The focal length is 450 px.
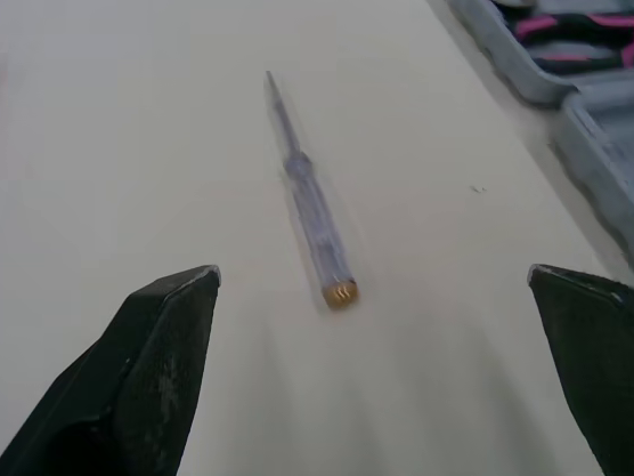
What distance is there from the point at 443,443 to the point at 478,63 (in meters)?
0.20

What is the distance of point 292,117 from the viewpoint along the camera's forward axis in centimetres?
21.8

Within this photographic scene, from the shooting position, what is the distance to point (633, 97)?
0.22m

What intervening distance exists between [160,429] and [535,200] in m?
0.19

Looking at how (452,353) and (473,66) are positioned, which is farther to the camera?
(473,66)

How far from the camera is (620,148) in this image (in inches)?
8.26

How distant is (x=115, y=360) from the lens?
0.204 ft

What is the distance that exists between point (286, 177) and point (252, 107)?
0.150 feet

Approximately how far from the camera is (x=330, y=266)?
0.18 metres

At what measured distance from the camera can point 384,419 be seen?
15.0 cm

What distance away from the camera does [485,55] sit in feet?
0.83

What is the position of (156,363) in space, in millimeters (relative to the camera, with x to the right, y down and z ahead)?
(-24, 19, 67)

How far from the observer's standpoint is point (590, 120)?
203mm

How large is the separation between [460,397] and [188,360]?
4.24 inches

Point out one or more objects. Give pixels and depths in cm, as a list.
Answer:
- screwdriver (308,201): 19.3 cm

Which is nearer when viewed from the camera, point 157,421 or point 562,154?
point 157,421

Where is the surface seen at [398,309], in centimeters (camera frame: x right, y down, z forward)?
(3.1, 2.7, 17.0)
